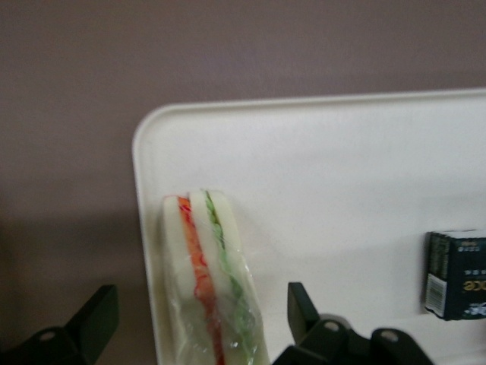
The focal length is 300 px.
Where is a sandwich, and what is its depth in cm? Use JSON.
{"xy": [209, 282], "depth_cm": 18.1}
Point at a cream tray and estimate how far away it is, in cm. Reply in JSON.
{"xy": [342, 175], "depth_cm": 25.4}
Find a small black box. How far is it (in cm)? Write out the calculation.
Position in the image: (457, 274)
Endpoints: (452, 231), (452, 319)
Size in pixels = 319 - 231 = 88 px
True size ≈ 7.3 cm
Depth = focal length · true size / size in pixels = 300 · 7.3 / 88 = 24.9 cm
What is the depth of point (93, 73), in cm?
22.2
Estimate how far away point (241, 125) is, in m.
0.238
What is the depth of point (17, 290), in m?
0.229
